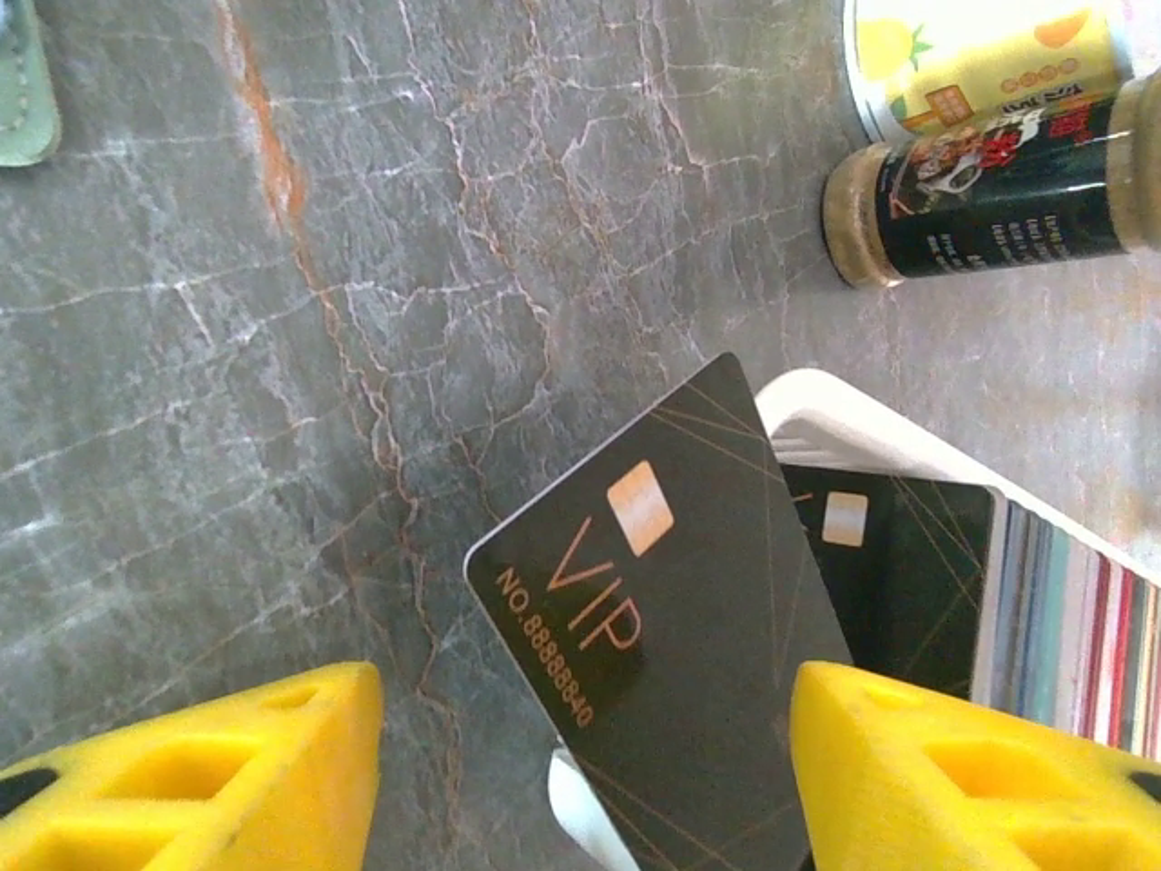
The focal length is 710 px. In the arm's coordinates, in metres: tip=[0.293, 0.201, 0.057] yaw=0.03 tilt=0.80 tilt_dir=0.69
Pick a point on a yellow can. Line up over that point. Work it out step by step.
Yellow can: pixel (980, 46)
Going straight down, the gripper lands at: (589, 695)
Offset right in the image ~ 0.130 m
Offset up in the image ~ 0.131 m
Image right, in the arm's axes = (cos(yaw), sin(yaw)) = (cos(0.03), sin(0.03)) = (1.000, 0.030)
Image up, in the arm's axes = (-sin(yaw), cos(yaw)) = (-0.030, 1.000)
Move = offset right * image right + offset up * image up = 0.130 * (1.000, 0.030) + 0.131 * (-0.030, 1.000) = (0.126, 0.135) m
Goal = tip + move = (0.293, 0.201) + (0.126, 0.135) = (0.419, 0.336) m
Length of the move = sqrt(0.126**2 + 0.135**2) = 0.185 m
Already lined up (within 0.02 m)? 0.185 >= 0.02, so no
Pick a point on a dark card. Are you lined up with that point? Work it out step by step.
Dark card: pixel (663, 619)
Going straight down, the gripper lands at: (589, 695)
Offset right in the image ~ 0.013 m
Offset up in the image ~ 0.009 m
Image right, in the arm's axes = (cos(yaw), sin(yaw)) = (cos(0.03), sin(0.03)) = (1.000, 0.030)
Image up, in the arm's axes = (-sin(yaw), cos(yaw)) = (-0.030, 1.000)
Move = offset right * image right + offset up * image up = 0.013 * (1.000, 0.030) + 0.009 * (-0.030, 1.000) = (0.013, 0.009) m
Goal = tip + move = (0.293, 0.201) + (0.013, 0.009) = (0.306, 0.210) m
Length of the move = sqrt(0.013**2 + 0.009**2) = 0.016 m
Lined up (within 0.02 m)? 0.016 < 0.02, so yes
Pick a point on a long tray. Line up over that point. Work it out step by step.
Long tray: pixel (826, 414)
Going straight down, the gripper lands at: (589, 695)
Offset right in the image ~ 0.055 m
Offset up in the image ~ 0.038 m
Image right, in the arm's axes = (cos(yaw), sin(yaw)) = (cos(0.03), sin(0.03)) = (1.000, 0.030)
Image up, in the arm's axes = (-sin(yaw), cos(yaw)) = (-0.030, 1.000)
Move = offset right * image right + offset up * image up = 0.055 * (1.000, 0.030) + 0.038 * (-0.030, 1.000) = (0.054, 0.040) m
Goal = tip + move = (0.293, 0.201) + (0.054, 0.040) = (0.347, 0.241) m
Length of the move = sqrt(0.054**2 + 0.040**2) = 0.067 m
Already lined up (within 0.02 m)? 0.067 >= 0.02, so no
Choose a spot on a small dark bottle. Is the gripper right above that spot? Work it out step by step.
Small dark bottle: pixel (987, 191)
Going straight down, the gripper lands at: (589, 695)
Offset right in the image ~ 0.115 m
Offset up in the image ~ 0.090 m
Image right, in the arm's axes = (cos(yaw), sin(yaw)) = (cos(0.03), sin(0.03)) = (1.000, 0.030)
Image up, in the arm's axes = (-sin(yaw), cos(yaw)) = (-0.030, 1.000)
Move = offset right * image right + offset up * image up = 0.115 * (1.000, 0.030) + 0.090 * (-0.030, 1.000) = (0.112, 0.093) m
Goal = tip + move = (0.293, 0.201) + (0.112, 0.093) = (0.405, 0.294) m
Length of the move = sqrt(0.112**2 + 0.093**2) = 0.146 m
Lined up (within 0.02 m)? 0.146 >= 0.02, so no
